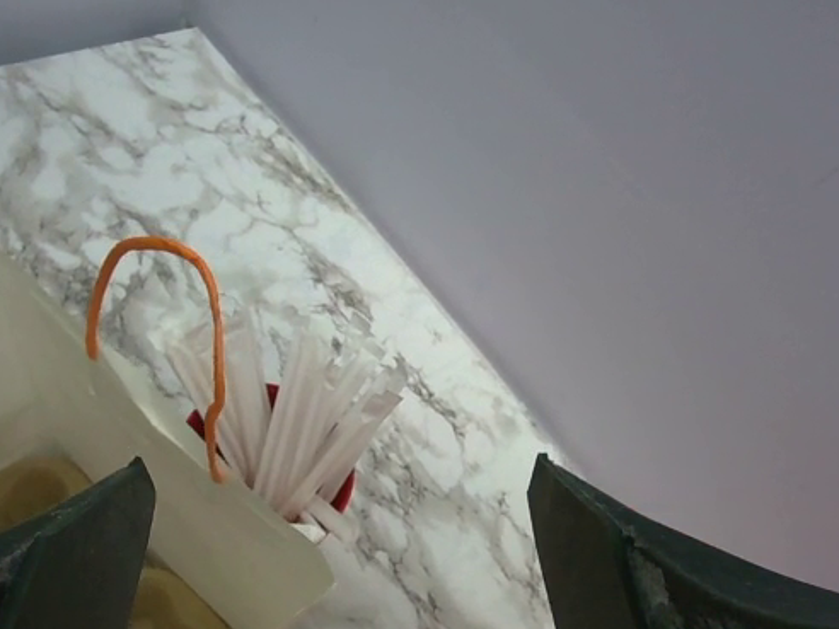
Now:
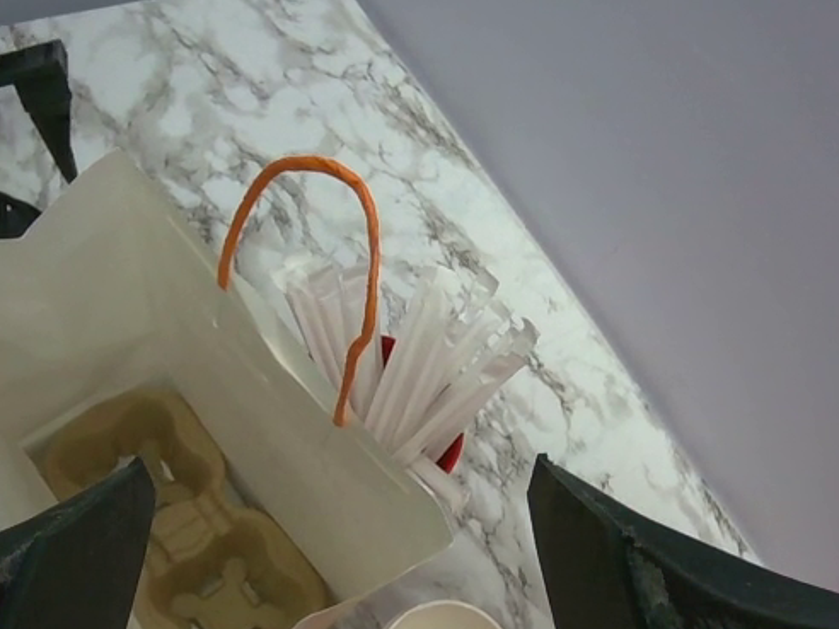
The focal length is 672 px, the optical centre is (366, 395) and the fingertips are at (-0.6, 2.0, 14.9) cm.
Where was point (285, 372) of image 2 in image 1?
[161, 434]
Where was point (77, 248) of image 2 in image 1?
out of view
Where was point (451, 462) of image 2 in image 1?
[344, 500]
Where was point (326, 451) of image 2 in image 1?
[214, 505]
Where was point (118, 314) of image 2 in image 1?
out of view
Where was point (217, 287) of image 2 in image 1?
[87, 357]
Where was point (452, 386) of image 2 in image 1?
[339, 425]
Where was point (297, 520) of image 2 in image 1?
[199, 574]
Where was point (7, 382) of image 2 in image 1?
out of view
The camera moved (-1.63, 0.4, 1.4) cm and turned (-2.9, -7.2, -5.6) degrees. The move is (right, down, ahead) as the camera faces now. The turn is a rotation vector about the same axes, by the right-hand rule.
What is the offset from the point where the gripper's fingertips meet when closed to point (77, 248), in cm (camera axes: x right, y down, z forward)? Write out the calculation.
Match in image 1: out of view, so can't triangulate
Depth ≈ 29.8 cm
Right of the camera = (x − centre x) × depth / focal length = (77 − 366) × 29.8 / 672 = -12.8 cm
Down from the camera = (y − centre y) × depth / focal length = (248 − 395) × 29.8 / 672 = -6.5 cm
From the fingertips = (right, down, depth) − fingertips = (-12.8, -6.5, 29.8) − (-0.6, 2.0, 14.9) = (-12.2, -8.5, 14.9) cm
If I closed now, would that point be between the fingertips? no
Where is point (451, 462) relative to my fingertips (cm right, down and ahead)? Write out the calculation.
Match in image 1: (344, 500)
Lens distortion: small
Corrected for the turn = (344, 500) rotated by (2.9, 7.2, 5.6) degrees = (420, 467)
Shift in x = 420 − 451 = -31 px
Pixels from centre = 420 − 366 = 54 px
Depth = (focal length × move right − pixels from centre × move ahead) / shift = (672 × (-1.63) − 54 × 1.4) / (-31) = (-1095.36 − 75.6) / (-31) = -1170.96 / (-31) = 37.8 cm
Right of the camera = (x − centre x) × depth / focal length = (451 − 366) × 37.8 / 672 = 4.8 cm
Down from the camera = (y − centre y) × depth / focal length = (462 − 395) × 37.8 / 672 = 3.8 cm
From the fingertips = (right, down, depth) − fingertips = (4.8, 3.8, 37.8) − (-0.6, 2.0, 14.9) = (5.4, 1.8, 22.9) cm
If I closed now, would that point be between the fingertips? no
